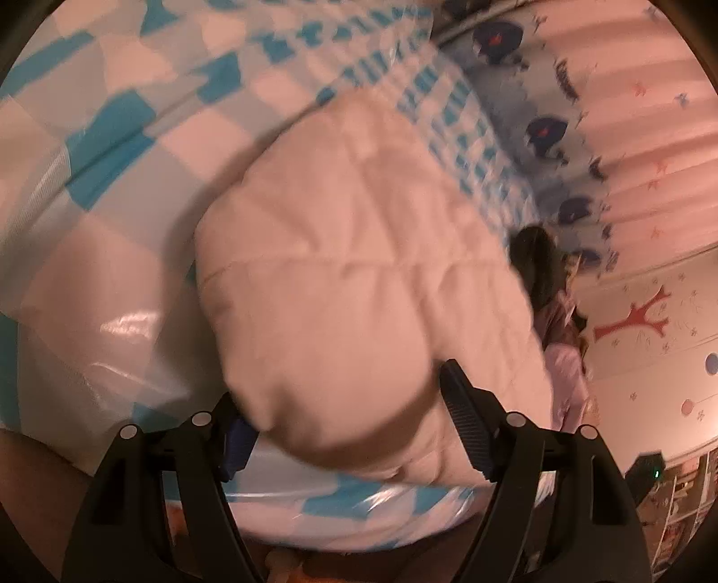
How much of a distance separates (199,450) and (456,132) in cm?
77.2

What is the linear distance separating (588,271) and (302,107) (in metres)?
1.965

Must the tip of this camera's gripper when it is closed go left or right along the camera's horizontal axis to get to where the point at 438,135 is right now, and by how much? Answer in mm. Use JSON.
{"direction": "right", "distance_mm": 184}

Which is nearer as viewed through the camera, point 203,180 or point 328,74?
point 203,180

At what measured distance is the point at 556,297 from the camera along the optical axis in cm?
67.2

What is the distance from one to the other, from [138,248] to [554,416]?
821 millimetres

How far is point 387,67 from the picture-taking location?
1.418 feet

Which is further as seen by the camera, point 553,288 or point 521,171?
point 521,171

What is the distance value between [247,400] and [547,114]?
50.45 inches

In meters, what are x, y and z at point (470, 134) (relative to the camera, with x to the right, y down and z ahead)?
(0.319, -0.440, 0.634)

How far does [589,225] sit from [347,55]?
1.532 m

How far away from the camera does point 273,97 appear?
16.2 centimetres

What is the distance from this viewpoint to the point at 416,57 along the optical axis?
51.7cm

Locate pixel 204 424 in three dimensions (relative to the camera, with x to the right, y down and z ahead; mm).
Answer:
(-47, 41, 69)

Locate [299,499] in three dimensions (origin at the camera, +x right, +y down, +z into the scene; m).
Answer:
(-0.029, 0.106, 0.111)

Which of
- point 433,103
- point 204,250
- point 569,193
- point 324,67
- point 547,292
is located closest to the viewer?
point 204,250

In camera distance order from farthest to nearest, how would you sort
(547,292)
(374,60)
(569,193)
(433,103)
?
(569,193) → (547,292) → (433,103) → (374,60)

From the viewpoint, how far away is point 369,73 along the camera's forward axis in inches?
13.51

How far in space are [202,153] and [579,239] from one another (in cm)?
176.6

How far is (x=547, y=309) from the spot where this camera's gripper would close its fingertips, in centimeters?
75.3

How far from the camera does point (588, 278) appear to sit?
1.397 m

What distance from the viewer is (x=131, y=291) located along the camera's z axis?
7.6 cm

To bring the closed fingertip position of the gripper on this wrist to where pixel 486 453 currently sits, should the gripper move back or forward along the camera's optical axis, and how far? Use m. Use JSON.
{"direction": "back", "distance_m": 0.062}

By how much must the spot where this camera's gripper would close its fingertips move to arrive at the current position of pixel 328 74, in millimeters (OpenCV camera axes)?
(-30, -273, 102)

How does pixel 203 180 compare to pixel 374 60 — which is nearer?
pixel 203 180

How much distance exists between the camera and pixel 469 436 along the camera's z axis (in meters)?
0.085

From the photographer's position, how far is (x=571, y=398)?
508 mm
